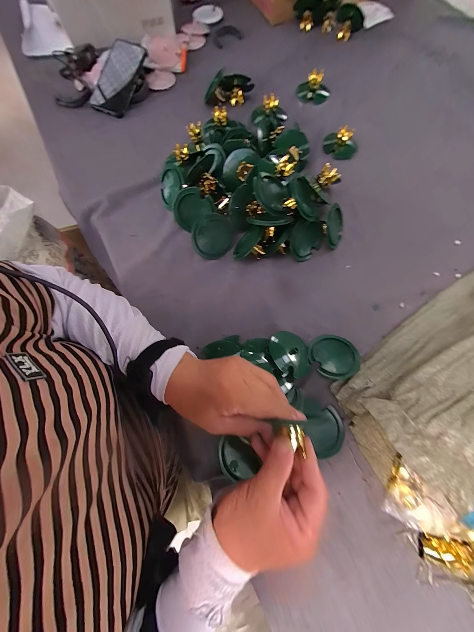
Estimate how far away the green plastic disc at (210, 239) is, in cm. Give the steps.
Opposite edges: (213, 213), (213, 260)
True size ~ 8.5 cm
Size in pixels = 260 - 213 = 47 px
Focal length ~ 220 px
Distance = focal length * true size / size in pixels = 220 * 8.5 / 47 = 39.8 cm
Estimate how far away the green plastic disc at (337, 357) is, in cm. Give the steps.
Opposite edges: (309, 357), (360, 357)
True size ~ 8.0 cm
Size in pixels = 360 - 309 = 51 px
Distance = focal length * true size / size in pixels = 220 * 8.0 / 51 = 34.5 cm
